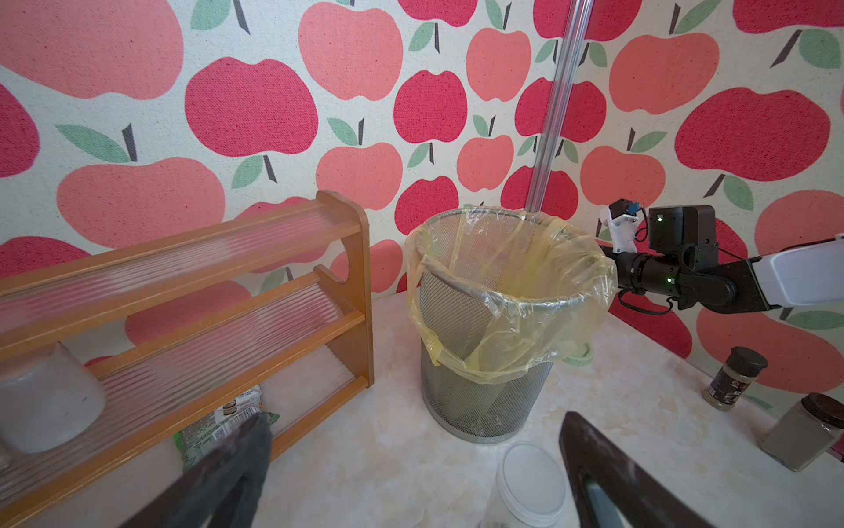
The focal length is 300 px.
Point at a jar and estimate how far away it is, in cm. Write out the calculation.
Pixel: (743, 367)
Opposite edges: (715, 408), (753, 350)
Apparent span = √((753 − 715)² + (408 − 350)²) = 69 px
Real span ≈ 11.0 cm
Distance = focal length × real span / apparent span = 300 × 11.0 / 69 = 47.8 cm
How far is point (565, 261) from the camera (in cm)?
39.0
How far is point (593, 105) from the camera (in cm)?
71.3
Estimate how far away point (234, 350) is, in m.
0.374
